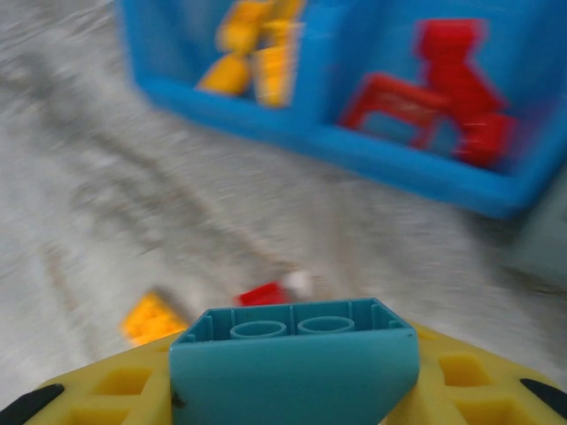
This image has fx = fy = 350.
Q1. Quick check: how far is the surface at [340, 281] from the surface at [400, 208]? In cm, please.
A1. It comes to 8 centimeters.

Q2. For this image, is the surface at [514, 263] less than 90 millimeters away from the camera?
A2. no

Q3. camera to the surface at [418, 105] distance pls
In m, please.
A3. It's roughly 0.28 meters from the lens.

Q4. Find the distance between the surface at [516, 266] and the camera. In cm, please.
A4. 22 centimeters, roughly.

